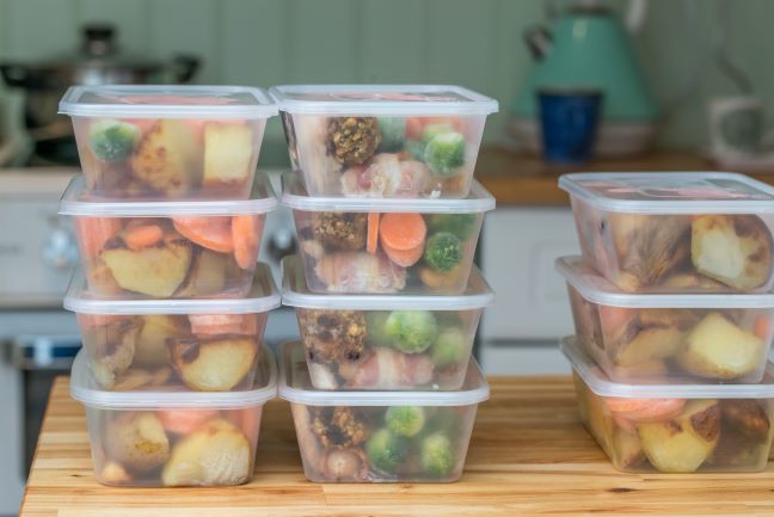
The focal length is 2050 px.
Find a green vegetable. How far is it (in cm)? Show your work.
Location: (411, 330)
Edge pixels: (385, 326), (437, 333)
Size in the image = √((437 − 385)² + (333 − 326)²) = 52 px
Physical size ≈ 3.3 cm
Depth = focal length × physical size ÷ size in the image = 2050 × 3.3 ÷ 52 = 130.1 cm
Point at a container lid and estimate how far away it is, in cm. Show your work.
Location: (381, 99)
Edge pixels: (269, 92), (496, 102)
Size in the image = √((496 − 269)² + (102 − 92)²) = 227 px
Physical size ≈ 14.3 cm
Depth = focal length × physical size ÷ size in the image = 2050 × 14.3 ÷ 227 = 129.1 cm
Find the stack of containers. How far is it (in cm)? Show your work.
Location: (385, 278)
Edge pixels: (385, 88), (385, 479)
Size in the image = 479 − 88 = 391 px
Physical size ≈ 24.3 cm
Depth = focal length × physical size ÷ size in the image = 2050 × 24.3 ÷ 391 = 127.4 cm
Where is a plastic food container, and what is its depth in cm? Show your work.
Location: (382, 137)
Edge pixels: (287, 133), (480, 142)
Size in the image = √((480 − 287)² + (142 − 133)²) = 193 px
Physical size ≈ 12.0 cm
Depth = focal length × physical size ÷ size in the image = 2050 × 12.0 ÷ 193 = 127.5 cm
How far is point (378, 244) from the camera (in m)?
1.27
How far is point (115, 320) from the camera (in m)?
1.26
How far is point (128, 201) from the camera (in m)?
1.25
